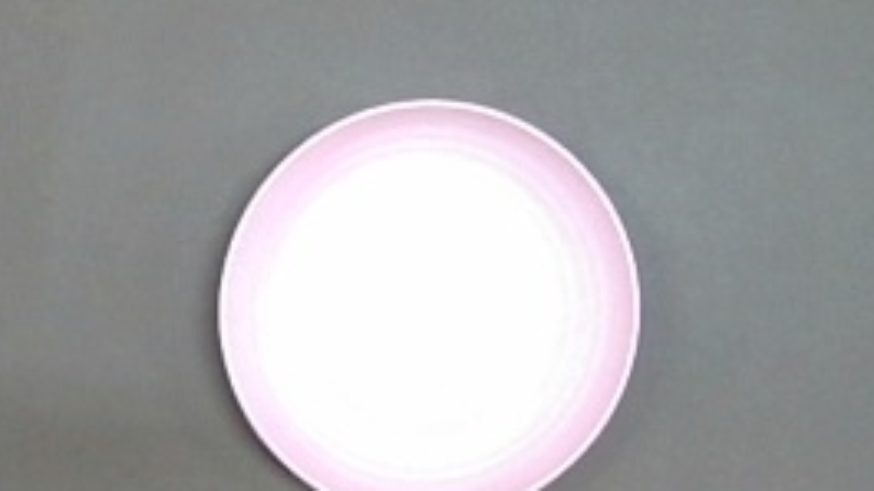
the pink plate at (427,288)_width (centimetres): 19.7
the pink plate at (427,288) distance to camera (centimetres): 61.2
